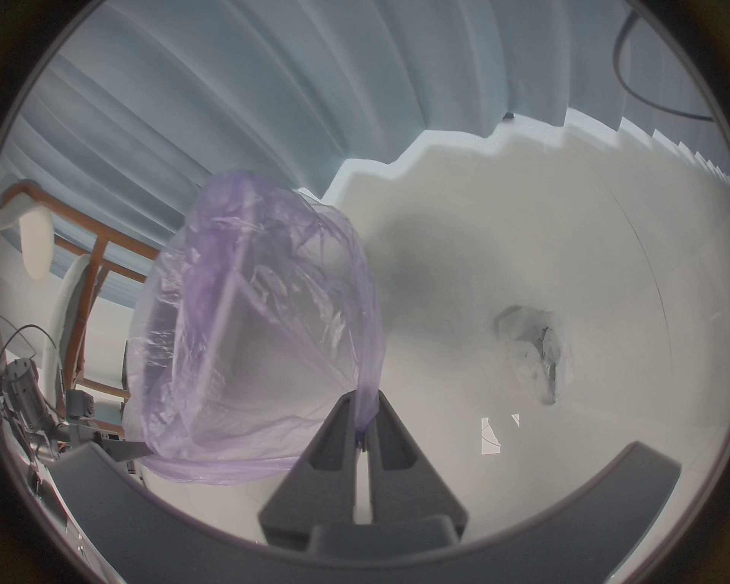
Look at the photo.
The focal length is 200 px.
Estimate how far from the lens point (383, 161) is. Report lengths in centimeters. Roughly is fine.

roughly 39 cm

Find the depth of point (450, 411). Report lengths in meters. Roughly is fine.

roughly 0.21 m

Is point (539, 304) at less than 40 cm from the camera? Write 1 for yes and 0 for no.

1

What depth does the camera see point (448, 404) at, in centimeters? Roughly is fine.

roughly 22 cm

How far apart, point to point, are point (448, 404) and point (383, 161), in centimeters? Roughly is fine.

roughly 47 cm

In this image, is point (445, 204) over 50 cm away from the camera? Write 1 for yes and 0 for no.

0

